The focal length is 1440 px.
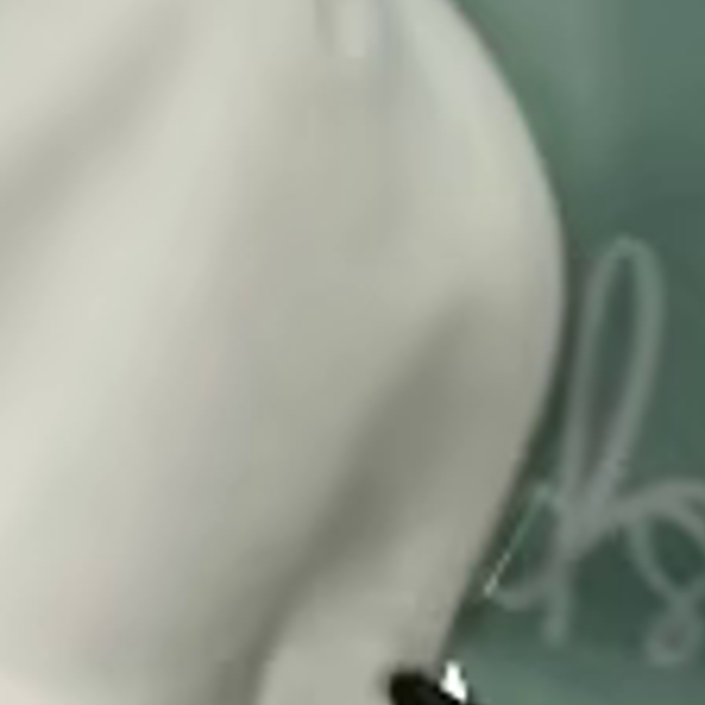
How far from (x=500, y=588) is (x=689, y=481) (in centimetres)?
2.8

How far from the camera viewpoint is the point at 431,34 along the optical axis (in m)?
0.137

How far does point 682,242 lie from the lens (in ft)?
0.430

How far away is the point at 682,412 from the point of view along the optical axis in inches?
5.45

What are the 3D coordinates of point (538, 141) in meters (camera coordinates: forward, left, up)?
(0.135, -0.016, 0.019)

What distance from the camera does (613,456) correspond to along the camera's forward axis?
0.145 m

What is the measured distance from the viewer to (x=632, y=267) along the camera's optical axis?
0.135 meters

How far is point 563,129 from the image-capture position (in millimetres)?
133

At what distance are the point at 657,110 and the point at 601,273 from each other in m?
0.017

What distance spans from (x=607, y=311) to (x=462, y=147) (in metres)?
0.020

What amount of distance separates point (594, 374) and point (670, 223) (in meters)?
0.018

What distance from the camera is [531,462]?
15.1 cm

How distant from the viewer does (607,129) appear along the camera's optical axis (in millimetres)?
130

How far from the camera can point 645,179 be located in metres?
0.130

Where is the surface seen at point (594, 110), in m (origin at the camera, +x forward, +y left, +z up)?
(0.129, -0.020, 0.021)

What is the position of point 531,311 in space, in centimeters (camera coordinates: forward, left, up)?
(14.2, -1.7, 0.4)

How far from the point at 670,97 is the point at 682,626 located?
54 mm
